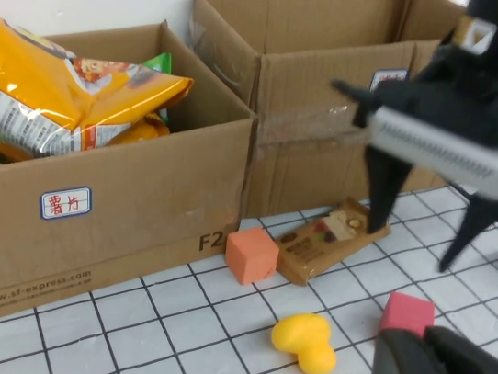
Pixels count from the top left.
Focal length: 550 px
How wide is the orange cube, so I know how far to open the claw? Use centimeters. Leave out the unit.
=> 5.0
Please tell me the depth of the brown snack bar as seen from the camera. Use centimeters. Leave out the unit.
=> 55.1
